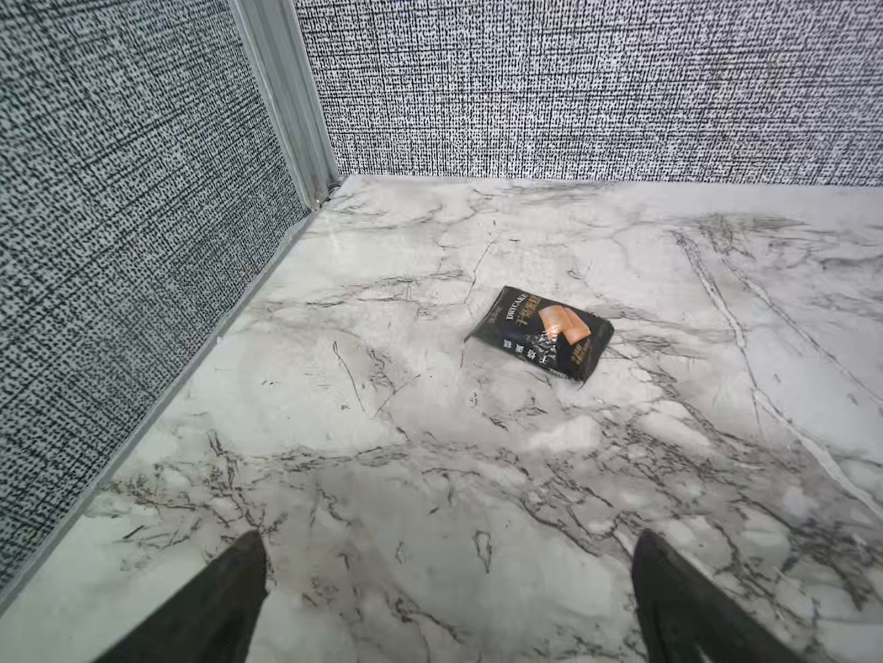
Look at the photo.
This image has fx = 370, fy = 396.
Straight-line range from the fingertips to the black snack packet: 6 in.
